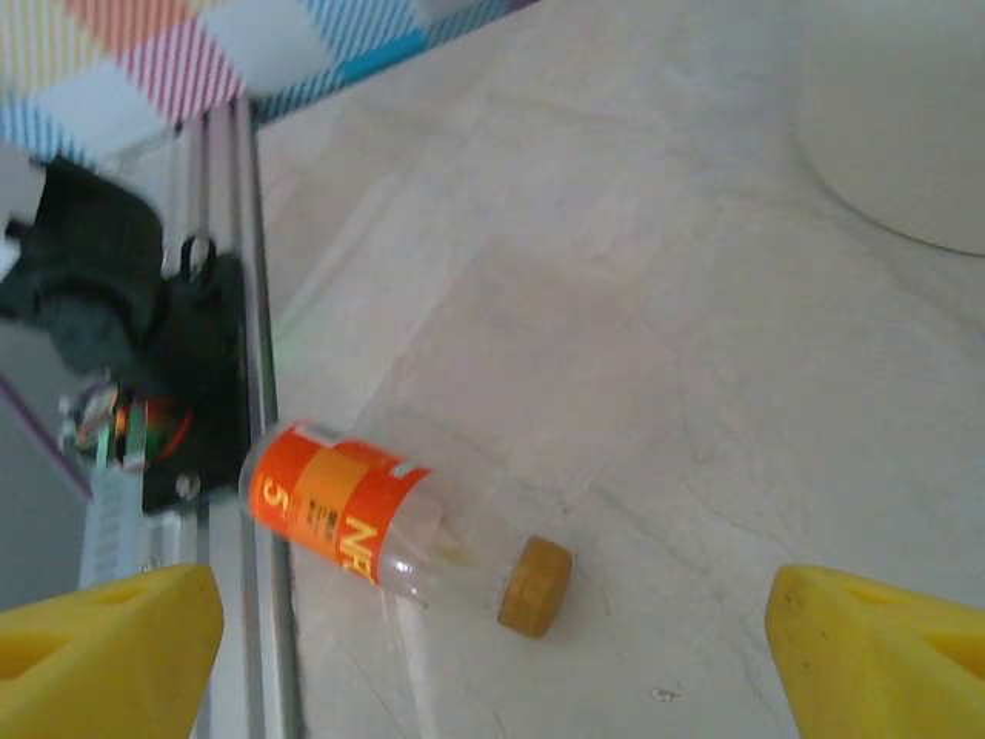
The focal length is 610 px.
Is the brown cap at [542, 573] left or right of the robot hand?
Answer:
right
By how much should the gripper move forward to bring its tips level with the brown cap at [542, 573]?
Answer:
11.7 centimeters
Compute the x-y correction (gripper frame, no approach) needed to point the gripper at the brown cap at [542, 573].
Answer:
right: 2.1 centimeters, then down: 11.0 centimeters
